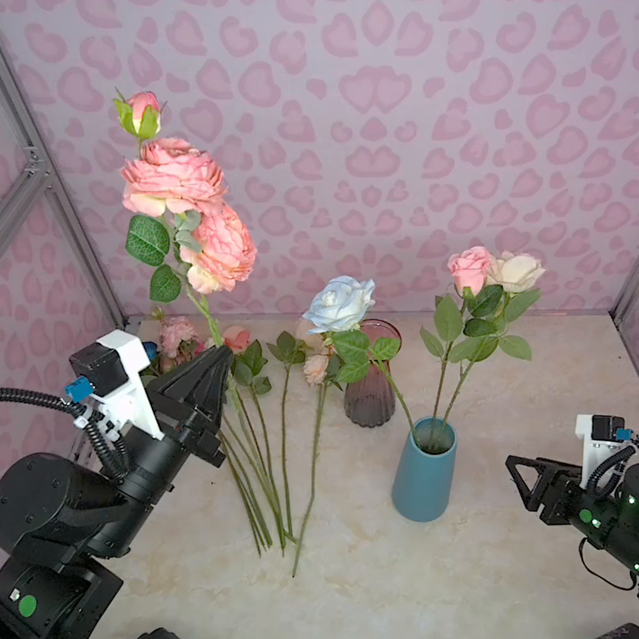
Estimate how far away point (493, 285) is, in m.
0.689
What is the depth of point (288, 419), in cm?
105.5
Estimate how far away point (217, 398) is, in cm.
49.9
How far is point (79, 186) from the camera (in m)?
1.003
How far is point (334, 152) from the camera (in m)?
0.965
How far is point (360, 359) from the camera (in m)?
0.658
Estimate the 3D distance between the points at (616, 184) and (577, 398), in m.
0.427
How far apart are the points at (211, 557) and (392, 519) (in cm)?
31.5
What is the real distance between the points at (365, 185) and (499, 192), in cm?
26.4
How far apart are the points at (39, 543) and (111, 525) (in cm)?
6.5
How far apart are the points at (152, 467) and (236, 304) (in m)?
0.841
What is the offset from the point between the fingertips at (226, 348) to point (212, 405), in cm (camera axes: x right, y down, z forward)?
-1.1, 5.4, -0.9
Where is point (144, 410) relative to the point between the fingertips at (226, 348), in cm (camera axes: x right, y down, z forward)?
-4.8, 5.2, -8.3
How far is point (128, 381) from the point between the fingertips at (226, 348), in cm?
11.4
